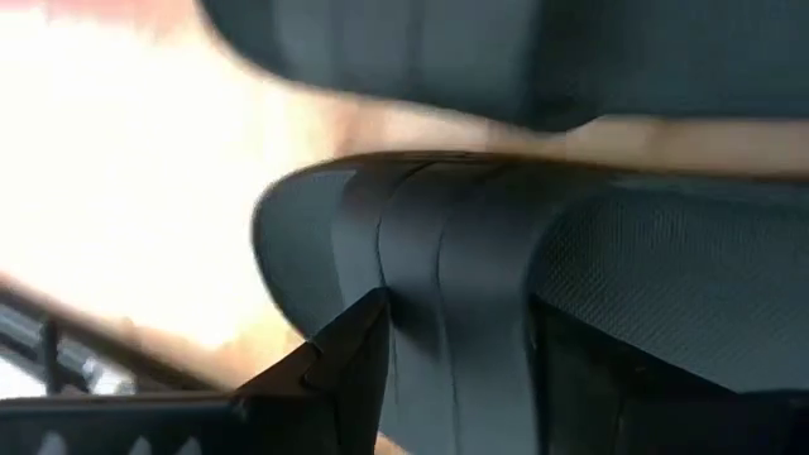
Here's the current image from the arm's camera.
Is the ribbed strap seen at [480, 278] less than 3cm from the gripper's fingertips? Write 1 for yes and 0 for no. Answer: 1
